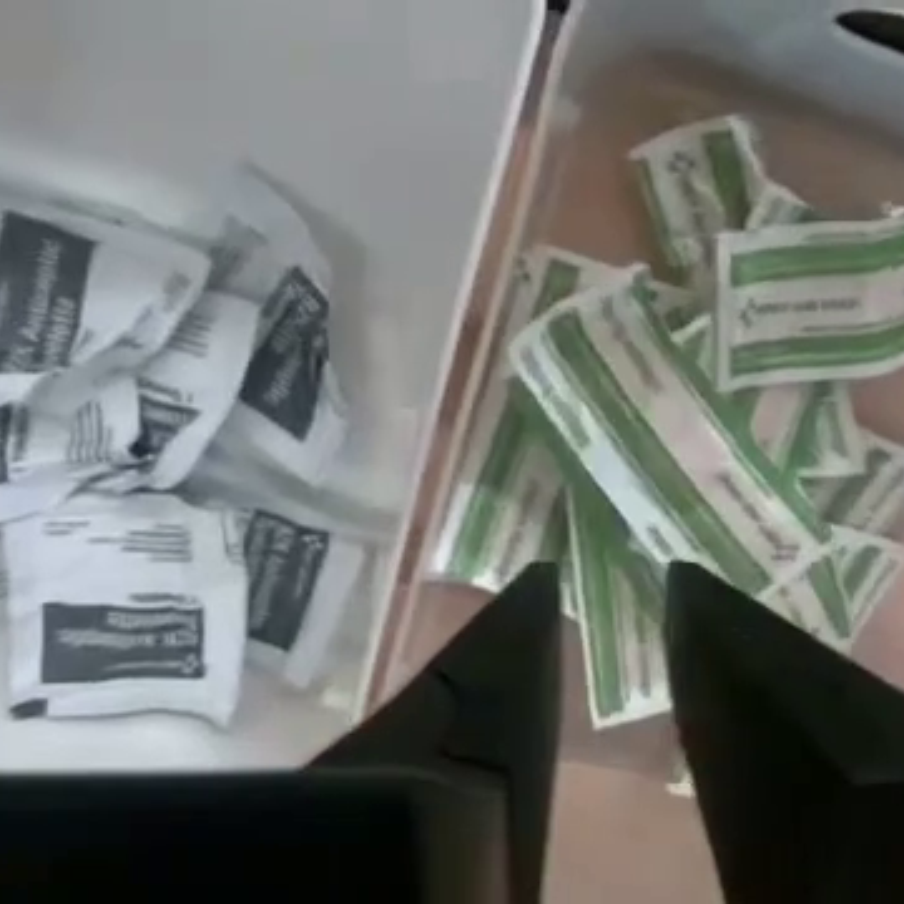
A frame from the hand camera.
(1) Ignoring left-right and up-down, how far ahead of the fingers along the approach axis is the white bin at (109, 99)?
Solution: 8.6 cm
(2) to reach the white bin at (109, 99) do the jaws go right? Write 1 for yes and 0 for no.
Solution: 0
(3) Report the horizontal and vertical correction that brings the gripper in line with the green-and-white strip packet at (850, 300).
Solution: right: 5.6 cm; up: 2.5 cm
(4) Sideways, where's the white packet at (124, 611) compared to the fingertips?
Solution: left: 10.5 cm
(5) How much more forward travel do the fingers need to be level with the green-and-white strip packet at (850, 300)?
Solution: 8.2 cm
